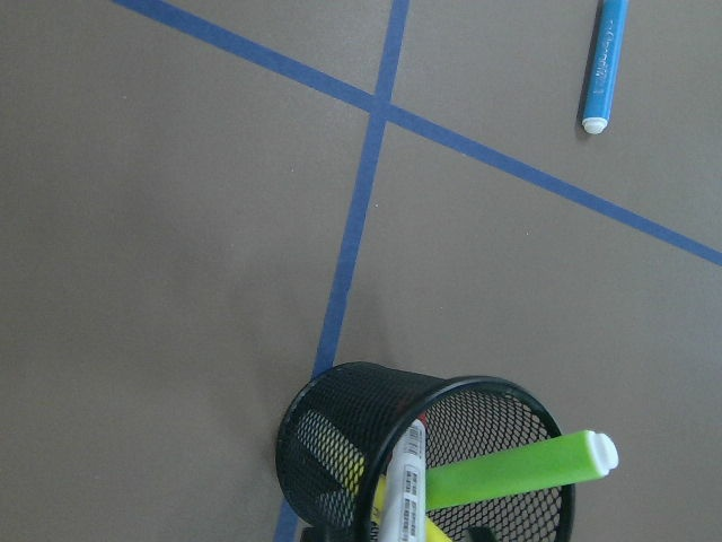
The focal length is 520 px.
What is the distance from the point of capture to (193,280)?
9.23 inches

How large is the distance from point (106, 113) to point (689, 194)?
39.6 cm

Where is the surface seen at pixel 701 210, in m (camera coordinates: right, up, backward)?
(0.260, 0.048, -0.399)

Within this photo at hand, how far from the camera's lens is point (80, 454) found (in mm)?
211

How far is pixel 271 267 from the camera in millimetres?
250

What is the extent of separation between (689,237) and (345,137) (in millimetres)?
284

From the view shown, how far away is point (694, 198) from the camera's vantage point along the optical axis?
39.6 centimetres

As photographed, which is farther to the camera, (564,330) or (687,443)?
(687,443)

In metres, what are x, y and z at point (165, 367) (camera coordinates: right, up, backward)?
(-0.085, -0.041, -0.227)

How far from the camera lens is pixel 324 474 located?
0.683ft

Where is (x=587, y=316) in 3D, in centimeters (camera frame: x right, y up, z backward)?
(14.7, -2.8, -34.1)

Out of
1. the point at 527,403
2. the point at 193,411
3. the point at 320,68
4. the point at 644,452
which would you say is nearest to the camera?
the point at 527,403

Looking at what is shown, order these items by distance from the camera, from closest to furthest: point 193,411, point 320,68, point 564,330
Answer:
1. point 193,411
2. point 320,68
3. point 564,330

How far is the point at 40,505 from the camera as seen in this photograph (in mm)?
204

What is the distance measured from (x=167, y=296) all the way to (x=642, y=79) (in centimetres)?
35.7

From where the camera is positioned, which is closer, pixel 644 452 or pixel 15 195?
pixel 15 195

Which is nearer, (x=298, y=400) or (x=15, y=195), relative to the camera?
(x=15, y=195)

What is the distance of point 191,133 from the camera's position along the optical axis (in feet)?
0.779

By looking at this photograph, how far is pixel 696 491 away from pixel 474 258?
0.847ft

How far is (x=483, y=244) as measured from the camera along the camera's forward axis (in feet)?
1.006

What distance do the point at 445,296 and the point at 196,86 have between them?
0.544 ft

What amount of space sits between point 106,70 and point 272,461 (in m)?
0.189

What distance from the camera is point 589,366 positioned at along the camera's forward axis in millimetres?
339
